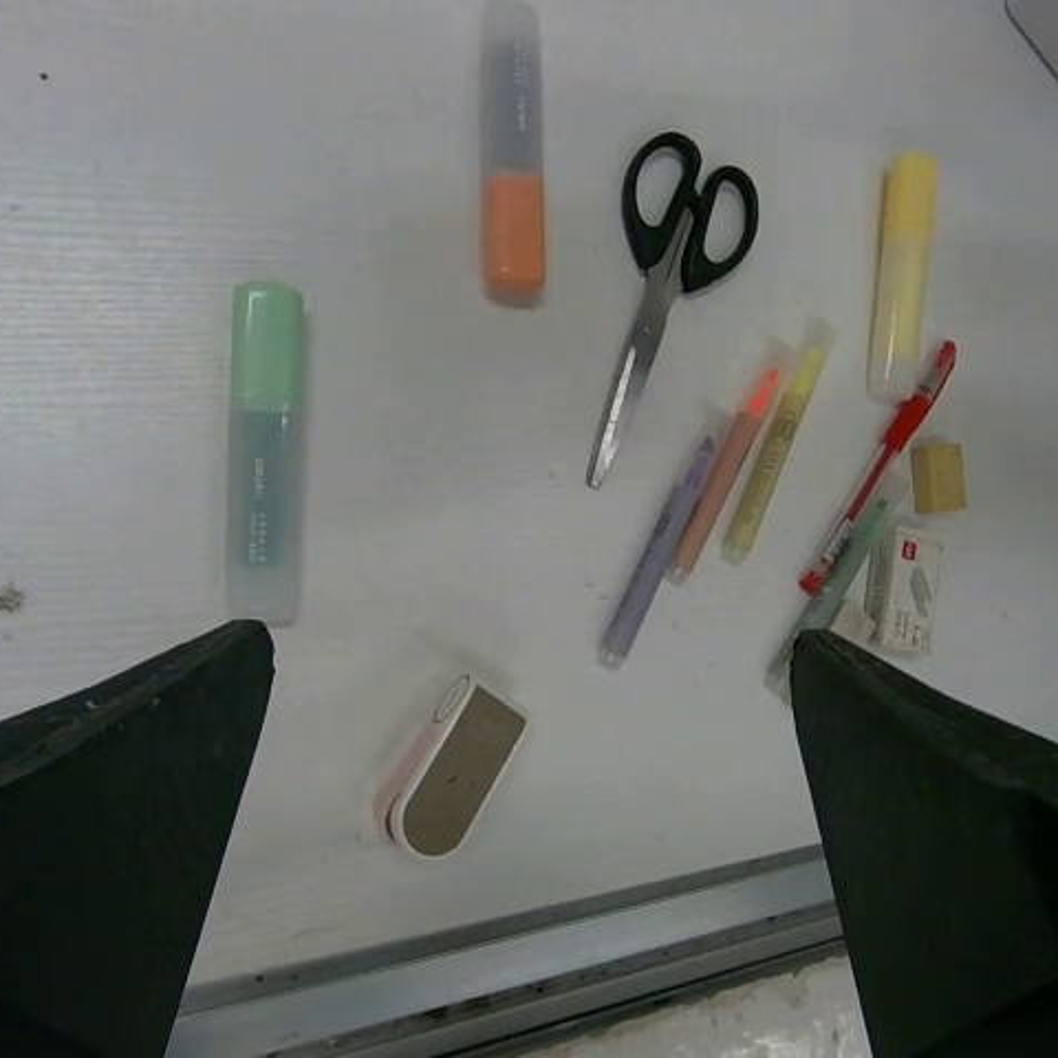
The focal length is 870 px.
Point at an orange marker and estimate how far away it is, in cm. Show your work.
Position in the image: (514, 197)
Endpoints: (484, 151), (541, 150)
Size in pixels = √((541 − 484)² + (151 − 150)²) = 57 px
Real size ≈ 2.3 cm
Distance = focal length × real size / size in pixels = 870 × 2.3 / 57 = 35.1 cm
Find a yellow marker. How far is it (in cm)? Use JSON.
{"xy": [794, 402], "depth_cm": 38.5}
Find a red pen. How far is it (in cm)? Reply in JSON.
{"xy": [911, 413], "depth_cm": 41.0}
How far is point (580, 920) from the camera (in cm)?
35.2
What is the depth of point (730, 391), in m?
0.381
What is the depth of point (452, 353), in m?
0.336
